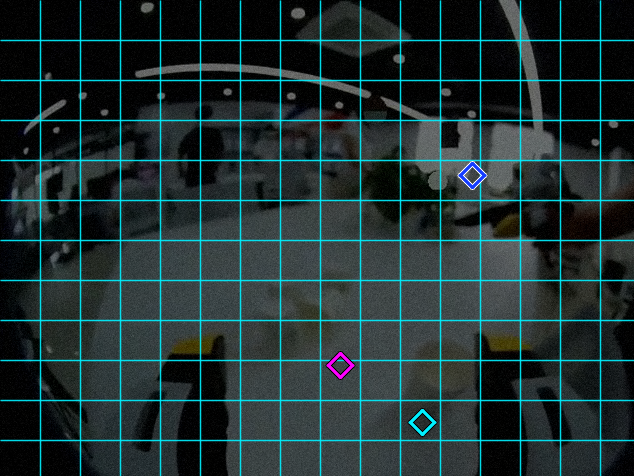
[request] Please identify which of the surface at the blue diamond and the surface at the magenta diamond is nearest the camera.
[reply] The surface at the magenta diamond.
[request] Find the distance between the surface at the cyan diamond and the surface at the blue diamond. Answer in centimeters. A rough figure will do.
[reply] Approximately 537 centimeters.
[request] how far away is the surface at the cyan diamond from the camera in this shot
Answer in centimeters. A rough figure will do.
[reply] Approximately 18 centimeters.
